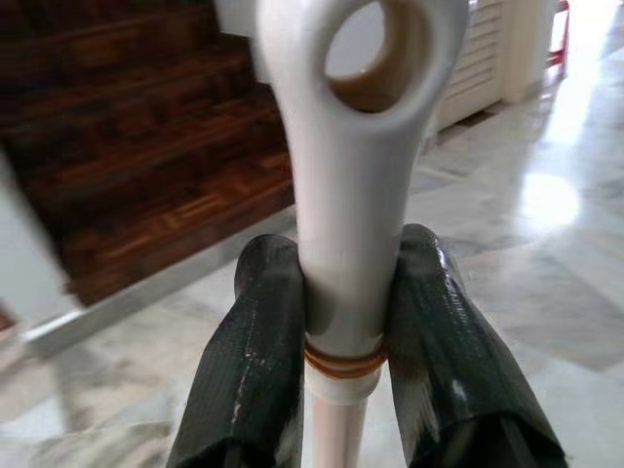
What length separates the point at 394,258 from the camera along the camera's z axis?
0.079 meters

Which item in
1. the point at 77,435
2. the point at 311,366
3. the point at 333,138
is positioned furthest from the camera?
the point at 77,435

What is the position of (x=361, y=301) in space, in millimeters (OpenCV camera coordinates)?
(9, 14, 81)

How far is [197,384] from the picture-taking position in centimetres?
6.2

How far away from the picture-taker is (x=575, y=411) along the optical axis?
818 millimetres

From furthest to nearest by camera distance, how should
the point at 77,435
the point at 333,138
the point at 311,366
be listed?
the point at 77,435
the point at 311,366
the point at 333,138

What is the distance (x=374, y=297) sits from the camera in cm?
8.1

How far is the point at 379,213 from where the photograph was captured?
0.069 meters

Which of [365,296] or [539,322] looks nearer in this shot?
[365,296]

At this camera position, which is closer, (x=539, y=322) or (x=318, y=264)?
(x=318, y=264)

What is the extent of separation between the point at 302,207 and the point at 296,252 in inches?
0.65

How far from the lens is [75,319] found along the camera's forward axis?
3.514ft

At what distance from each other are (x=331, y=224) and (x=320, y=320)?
2.6 cm

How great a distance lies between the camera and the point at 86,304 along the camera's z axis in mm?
1072

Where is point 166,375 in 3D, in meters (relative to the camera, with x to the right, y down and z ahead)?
(-0.368, 0.354, 0.981)

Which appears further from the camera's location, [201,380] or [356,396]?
[356,396]

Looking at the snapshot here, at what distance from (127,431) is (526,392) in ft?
3.362

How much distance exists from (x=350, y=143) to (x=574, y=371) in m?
1.037

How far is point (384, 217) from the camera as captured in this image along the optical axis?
0.231 ft

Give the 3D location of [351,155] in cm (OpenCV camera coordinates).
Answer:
(0.6, -1.2, 6.2)

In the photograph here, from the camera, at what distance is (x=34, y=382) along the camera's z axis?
102.0 cm

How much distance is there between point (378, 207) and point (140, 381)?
3.525ft
